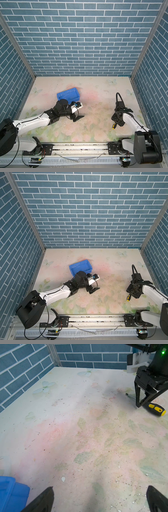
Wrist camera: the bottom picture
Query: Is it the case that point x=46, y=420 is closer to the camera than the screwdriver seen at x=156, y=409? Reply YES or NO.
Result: NO
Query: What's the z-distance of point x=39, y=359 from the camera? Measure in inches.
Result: Approx. 23.6 in
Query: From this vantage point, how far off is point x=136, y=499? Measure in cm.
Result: Approx. 16.5 cm
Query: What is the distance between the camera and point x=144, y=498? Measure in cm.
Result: Approx. 16.1 cm
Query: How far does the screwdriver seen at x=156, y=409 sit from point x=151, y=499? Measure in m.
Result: Approx. 0.275 m
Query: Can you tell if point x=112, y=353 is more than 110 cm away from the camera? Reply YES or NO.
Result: NO
